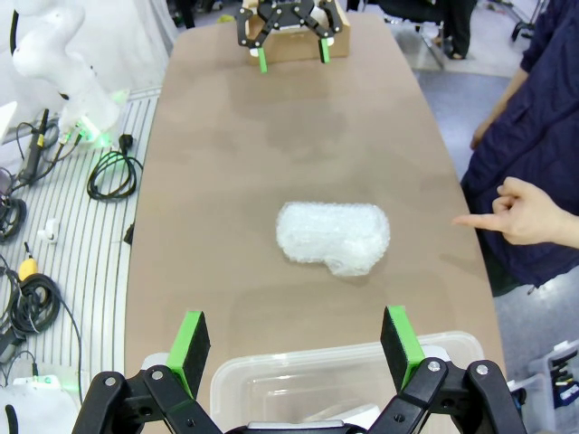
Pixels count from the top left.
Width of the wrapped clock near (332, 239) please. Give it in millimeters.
100
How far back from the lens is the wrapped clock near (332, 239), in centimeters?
43.7
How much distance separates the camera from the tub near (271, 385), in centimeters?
43.1
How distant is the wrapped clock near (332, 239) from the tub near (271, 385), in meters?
0.226
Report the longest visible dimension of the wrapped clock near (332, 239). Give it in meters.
0.155
